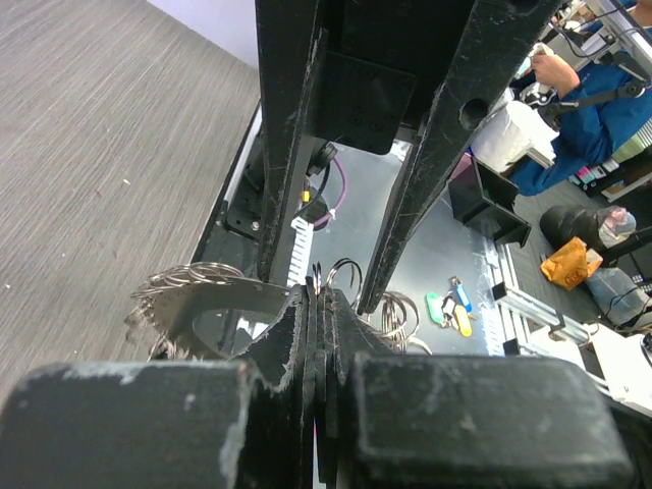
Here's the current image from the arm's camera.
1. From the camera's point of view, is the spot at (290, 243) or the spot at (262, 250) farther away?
the spot at (290, 243)
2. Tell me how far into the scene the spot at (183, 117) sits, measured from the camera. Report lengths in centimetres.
54 cm
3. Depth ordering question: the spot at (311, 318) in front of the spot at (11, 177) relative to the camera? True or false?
true
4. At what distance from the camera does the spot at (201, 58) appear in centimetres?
62 cm
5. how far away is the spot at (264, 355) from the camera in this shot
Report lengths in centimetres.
8 cm
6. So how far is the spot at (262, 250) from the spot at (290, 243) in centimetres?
37 cm
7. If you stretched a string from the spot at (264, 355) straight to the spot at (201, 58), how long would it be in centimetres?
66 cm
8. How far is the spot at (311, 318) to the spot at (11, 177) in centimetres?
40 cm
